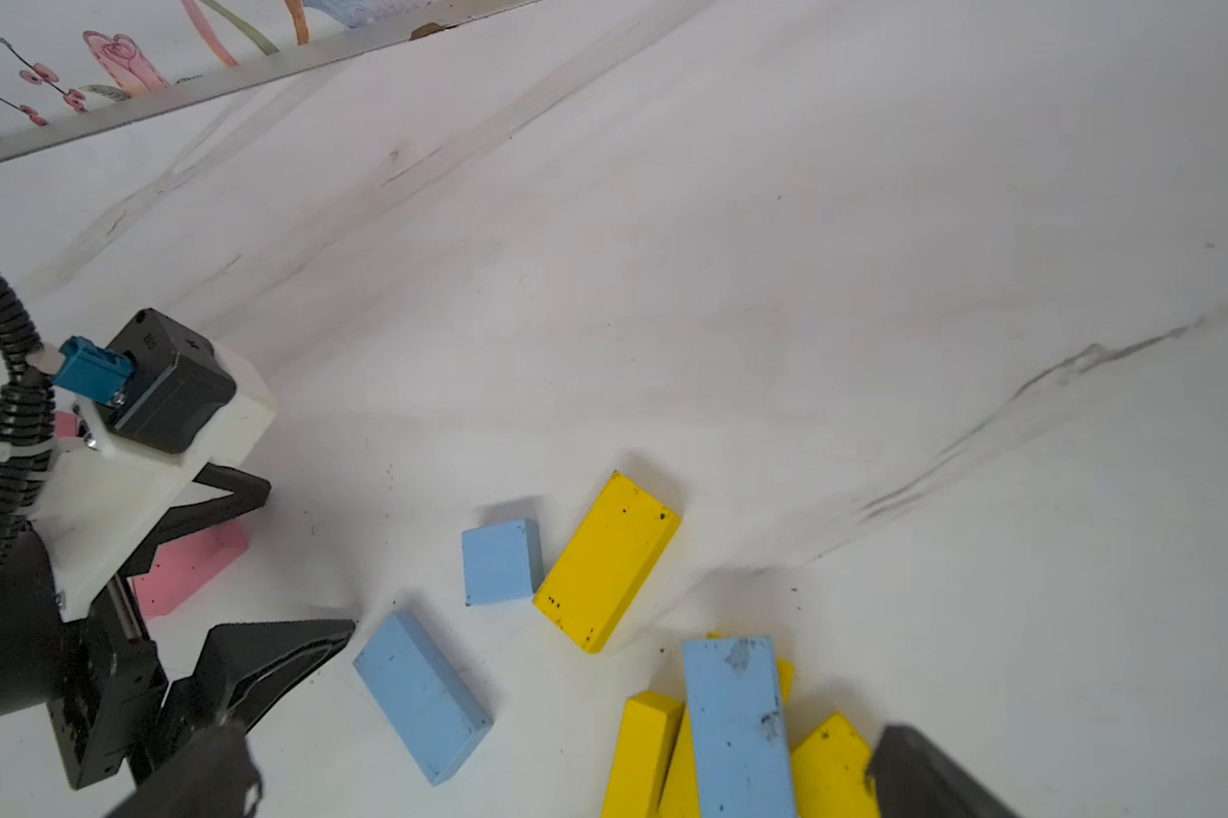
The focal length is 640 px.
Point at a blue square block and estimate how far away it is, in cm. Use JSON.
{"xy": [502, 558], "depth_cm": 26.6}
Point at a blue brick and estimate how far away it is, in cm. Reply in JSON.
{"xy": [433, 709], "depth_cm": 25.9}
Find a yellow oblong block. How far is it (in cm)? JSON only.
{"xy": [648, 725], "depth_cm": 21.4}
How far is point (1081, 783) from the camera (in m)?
0.19
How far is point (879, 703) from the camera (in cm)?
21.7
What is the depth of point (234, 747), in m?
0.09
